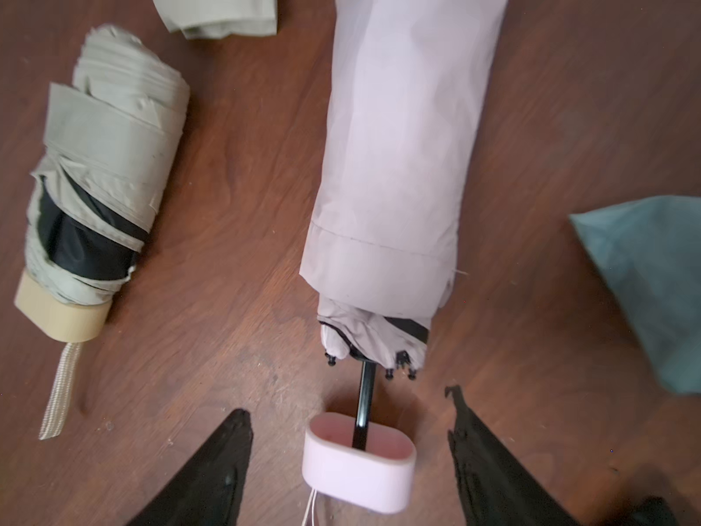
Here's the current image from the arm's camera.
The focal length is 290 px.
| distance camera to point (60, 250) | 15.6 cm |
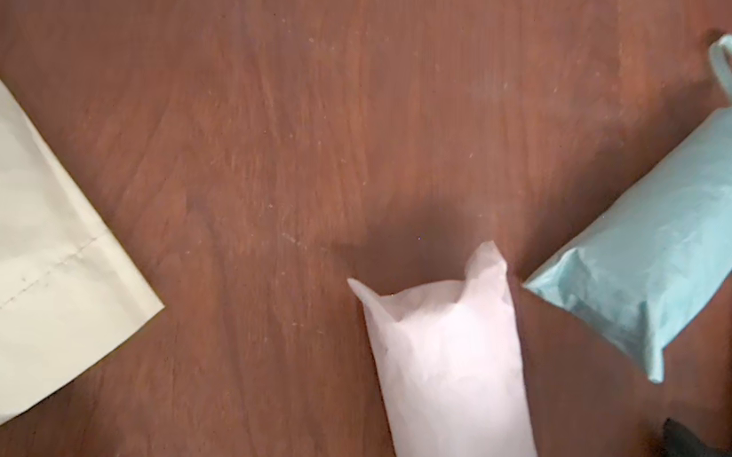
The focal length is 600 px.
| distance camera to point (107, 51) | 24.9 cm |
